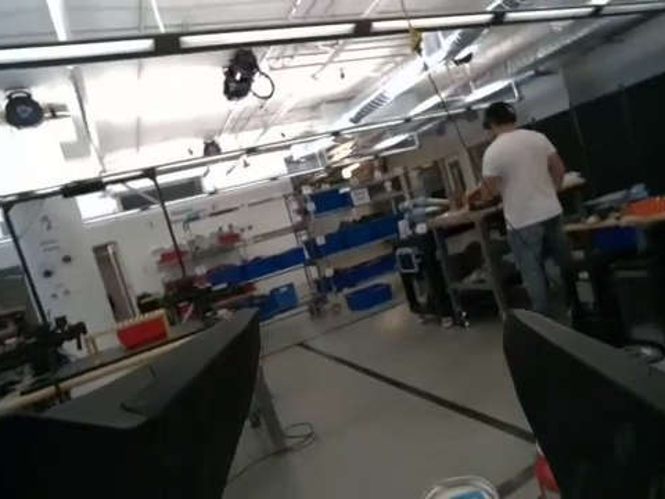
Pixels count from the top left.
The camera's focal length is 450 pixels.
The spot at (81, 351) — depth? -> It's about 2.49 m away.
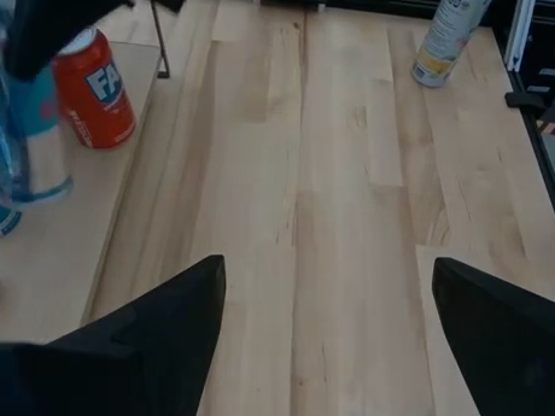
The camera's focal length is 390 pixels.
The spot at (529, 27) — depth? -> It's about 0.60 m away.
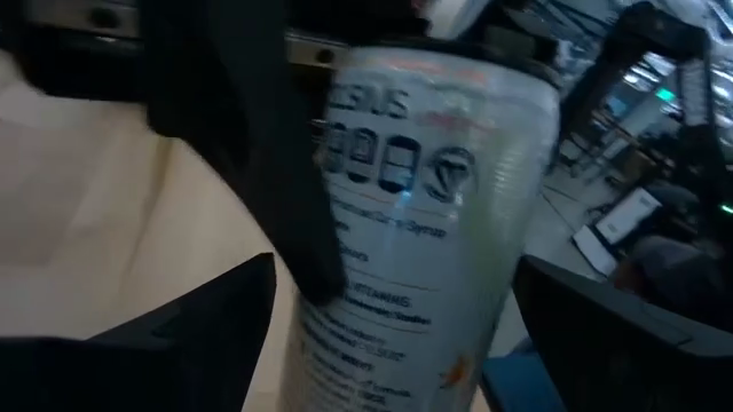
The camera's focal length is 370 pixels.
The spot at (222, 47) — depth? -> It's about 0.08 m away.
